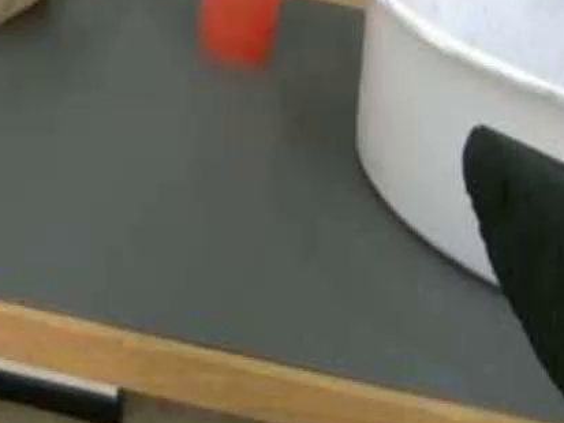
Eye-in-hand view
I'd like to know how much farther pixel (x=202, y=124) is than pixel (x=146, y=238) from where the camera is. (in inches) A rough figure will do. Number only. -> 3
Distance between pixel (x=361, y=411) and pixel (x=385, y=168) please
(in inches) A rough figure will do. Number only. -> 5
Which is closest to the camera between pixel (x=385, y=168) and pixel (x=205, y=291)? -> pixel (x=205, y=291)
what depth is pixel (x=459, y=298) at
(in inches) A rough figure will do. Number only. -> 14
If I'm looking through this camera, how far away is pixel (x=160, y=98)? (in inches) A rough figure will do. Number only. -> 16
